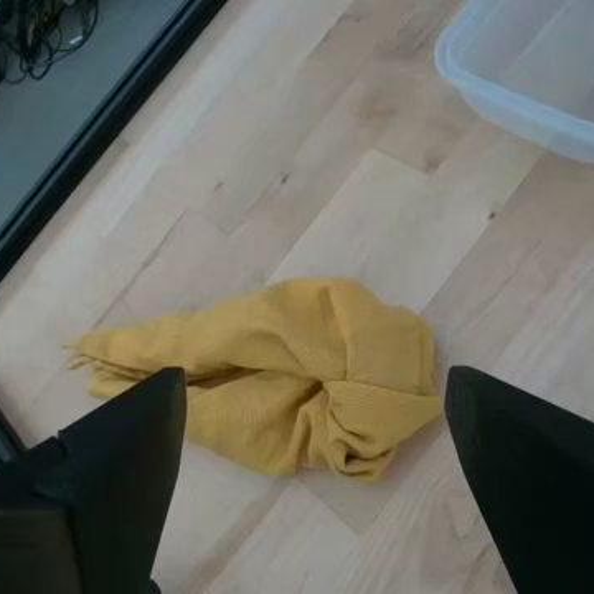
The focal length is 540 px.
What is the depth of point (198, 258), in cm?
37.5
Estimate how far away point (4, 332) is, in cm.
42.9
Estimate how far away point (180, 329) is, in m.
0.314
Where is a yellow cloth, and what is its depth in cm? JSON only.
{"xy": [306, 360], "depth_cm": 25.6}
